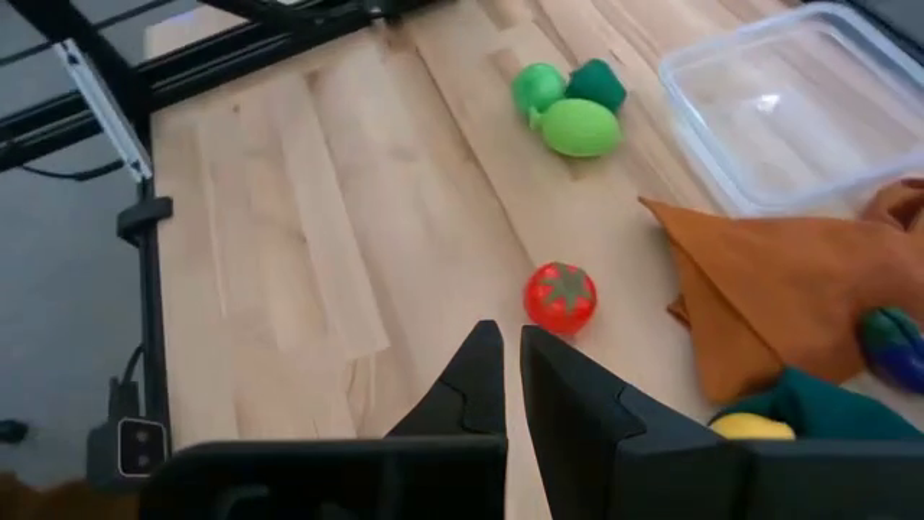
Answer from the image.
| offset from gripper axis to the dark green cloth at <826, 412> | right: 0.209 m, down: 0.125 m |
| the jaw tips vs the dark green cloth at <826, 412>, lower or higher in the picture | higher |
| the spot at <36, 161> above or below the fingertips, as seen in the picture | above |
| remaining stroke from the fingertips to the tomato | 0.212 m |
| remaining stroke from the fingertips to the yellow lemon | 0.142 m |
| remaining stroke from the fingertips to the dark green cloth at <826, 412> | 0.134 m |
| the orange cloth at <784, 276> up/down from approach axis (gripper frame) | down: 0.063 m |
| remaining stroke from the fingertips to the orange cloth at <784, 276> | 0.197 m |
